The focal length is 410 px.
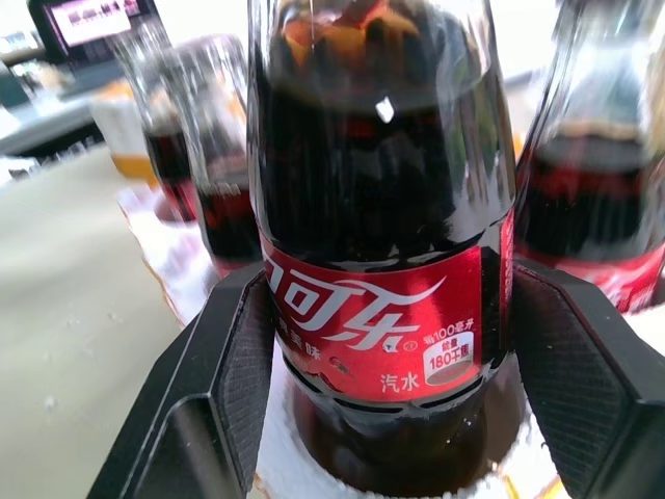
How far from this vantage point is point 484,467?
93mm

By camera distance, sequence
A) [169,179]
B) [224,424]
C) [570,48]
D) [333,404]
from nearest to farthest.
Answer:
[224,424] → [333,404] → [570,48] → [169,179]

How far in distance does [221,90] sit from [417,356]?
0.108m

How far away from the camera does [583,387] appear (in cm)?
6.4

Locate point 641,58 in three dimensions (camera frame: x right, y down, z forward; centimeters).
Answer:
(7.5, -4.6, 9.9)

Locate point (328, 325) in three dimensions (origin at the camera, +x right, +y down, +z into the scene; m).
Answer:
(0.000, 0.013, 0.071)

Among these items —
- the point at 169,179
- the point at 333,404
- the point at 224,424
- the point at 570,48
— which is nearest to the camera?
the point at 224,424

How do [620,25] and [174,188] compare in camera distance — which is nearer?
[620,25]

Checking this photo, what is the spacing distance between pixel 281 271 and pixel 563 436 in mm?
56

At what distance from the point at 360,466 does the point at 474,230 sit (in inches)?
2.46

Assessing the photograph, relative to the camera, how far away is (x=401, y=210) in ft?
0.203

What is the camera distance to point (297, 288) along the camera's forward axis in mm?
72

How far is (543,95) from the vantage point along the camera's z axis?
119 mm

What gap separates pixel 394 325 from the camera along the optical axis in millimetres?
68

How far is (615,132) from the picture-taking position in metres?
0.109

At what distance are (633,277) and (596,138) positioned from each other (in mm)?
43

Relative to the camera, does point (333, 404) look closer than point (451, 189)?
No

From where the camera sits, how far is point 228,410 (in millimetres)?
62

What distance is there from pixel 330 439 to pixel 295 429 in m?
0.012

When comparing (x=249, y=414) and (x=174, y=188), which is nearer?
(x=249, y=414)

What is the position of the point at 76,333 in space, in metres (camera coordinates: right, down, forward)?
(-0.183, 0.060, 0.293)

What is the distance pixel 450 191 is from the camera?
63mm

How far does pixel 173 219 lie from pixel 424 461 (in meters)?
0.192
